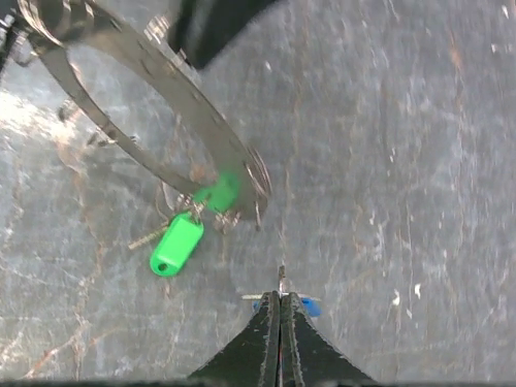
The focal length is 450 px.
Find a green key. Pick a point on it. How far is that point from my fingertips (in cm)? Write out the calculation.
Where the fingertips would meet: pixel (280, 299), depth ~ 15.0 cm
Green key: pixel (182, 237), depth ~ 30.0 cm
Ahead = object depth - fingertip depth = 30.0 - 15.0 = 15.0 cm
Right of the fingertips ~ -6.7 cm
Down from the fingertips ~ -2.4 cm
Straight-line distance = sqrt(ahead**2 + right**2 + down**2) = sqrt(15.0**2 + (-6.7)**2 + (-2.4)**2) = 16.6 cm
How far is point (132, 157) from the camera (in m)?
0.31
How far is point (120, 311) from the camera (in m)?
0.30
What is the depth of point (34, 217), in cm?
28.1
